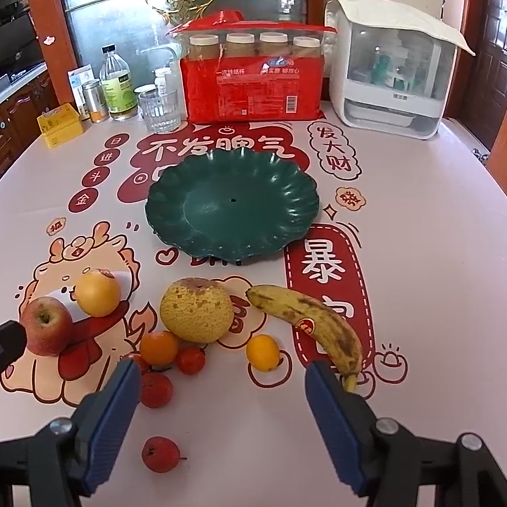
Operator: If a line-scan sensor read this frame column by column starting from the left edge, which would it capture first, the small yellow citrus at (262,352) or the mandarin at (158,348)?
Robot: The mandarin.
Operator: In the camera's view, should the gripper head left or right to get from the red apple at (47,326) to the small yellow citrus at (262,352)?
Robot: Right.
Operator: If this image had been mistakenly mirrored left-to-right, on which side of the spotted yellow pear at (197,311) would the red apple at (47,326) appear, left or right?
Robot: Right.
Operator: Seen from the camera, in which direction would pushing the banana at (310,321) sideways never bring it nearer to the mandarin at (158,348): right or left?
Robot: Right.
